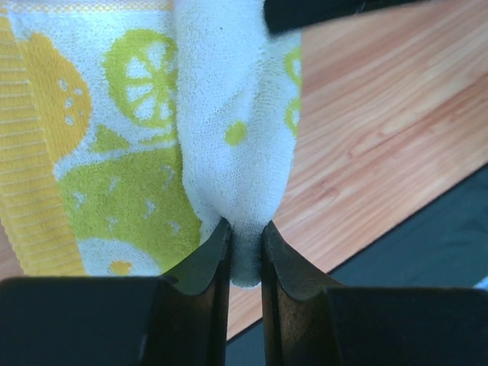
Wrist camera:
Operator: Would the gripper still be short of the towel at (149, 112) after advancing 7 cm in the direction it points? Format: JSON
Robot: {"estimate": false}
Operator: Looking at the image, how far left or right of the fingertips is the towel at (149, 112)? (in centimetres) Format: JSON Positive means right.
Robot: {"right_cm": -4.3}
